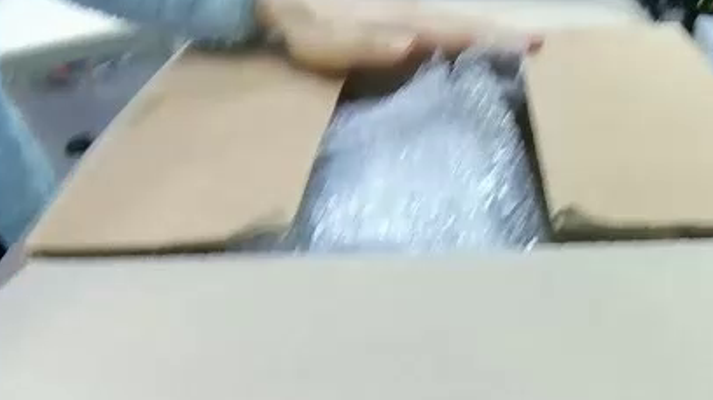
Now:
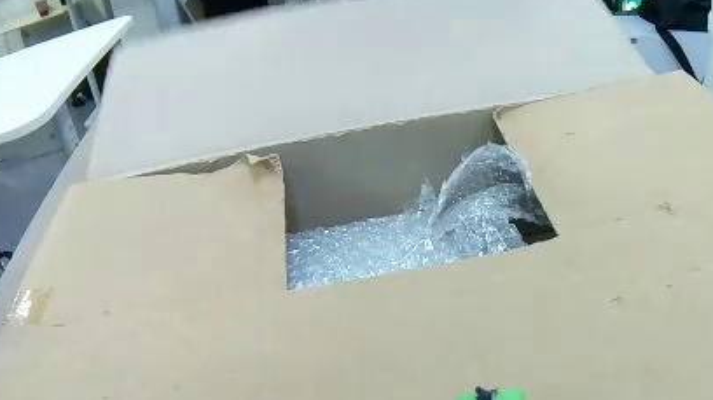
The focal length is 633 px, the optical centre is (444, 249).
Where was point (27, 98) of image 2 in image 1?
out of view
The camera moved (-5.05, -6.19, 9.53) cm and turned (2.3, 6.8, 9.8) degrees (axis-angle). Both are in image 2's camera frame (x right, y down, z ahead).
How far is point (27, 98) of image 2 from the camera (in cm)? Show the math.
In image 1: out of view, so can't triangulate
Depth ~ 85.0 cm
